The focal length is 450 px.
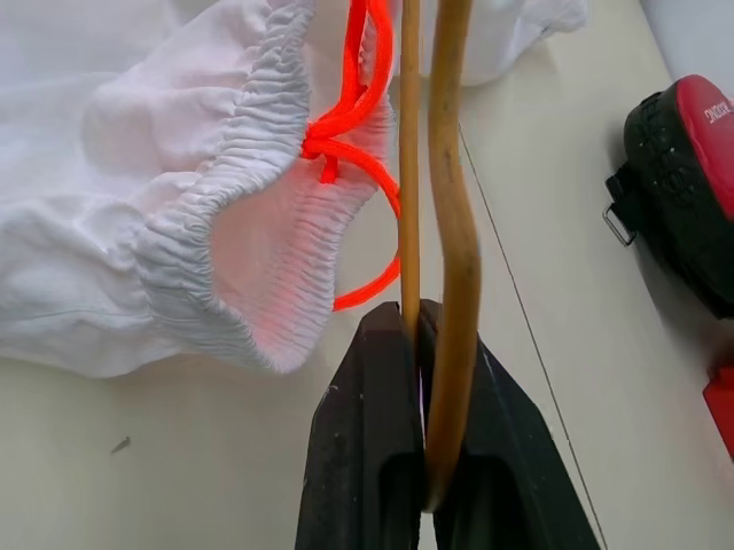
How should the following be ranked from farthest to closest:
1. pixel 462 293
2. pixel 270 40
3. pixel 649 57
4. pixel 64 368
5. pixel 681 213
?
pixel 649 57, pixel 681 213, pixel 64 368, pixel 270 40, pixel 462 293

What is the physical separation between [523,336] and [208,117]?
23.0 centimetres

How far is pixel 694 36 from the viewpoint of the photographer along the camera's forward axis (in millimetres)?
512

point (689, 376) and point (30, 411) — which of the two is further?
point (689, 376)

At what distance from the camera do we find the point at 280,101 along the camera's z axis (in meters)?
0.097

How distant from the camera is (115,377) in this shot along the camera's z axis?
14.2 centimetres

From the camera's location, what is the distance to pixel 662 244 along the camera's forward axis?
357 millimetres

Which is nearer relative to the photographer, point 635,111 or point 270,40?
point 270,40

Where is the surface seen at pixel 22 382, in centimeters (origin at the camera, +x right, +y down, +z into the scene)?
(-9.9, 3.0, 13.1)

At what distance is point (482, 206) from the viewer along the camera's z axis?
289mm

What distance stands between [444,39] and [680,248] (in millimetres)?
360

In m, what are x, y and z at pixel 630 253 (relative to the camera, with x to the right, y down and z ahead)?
(0.219, -0.020, 0.371)

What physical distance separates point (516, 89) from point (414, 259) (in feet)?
1.036

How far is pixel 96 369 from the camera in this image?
0.136 meters

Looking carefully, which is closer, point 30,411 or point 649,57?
point 30,411

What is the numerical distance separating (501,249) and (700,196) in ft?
0.511

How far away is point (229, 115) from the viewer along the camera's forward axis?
101 mm

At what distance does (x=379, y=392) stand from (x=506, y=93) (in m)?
0.329

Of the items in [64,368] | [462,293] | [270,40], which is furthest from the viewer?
[64,368]

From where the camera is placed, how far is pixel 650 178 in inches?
13.74

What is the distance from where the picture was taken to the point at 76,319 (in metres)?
0.123

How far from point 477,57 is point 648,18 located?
405mm

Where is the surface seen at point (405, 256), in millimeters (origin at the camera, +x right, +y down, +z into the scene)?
(8, -4, 84)
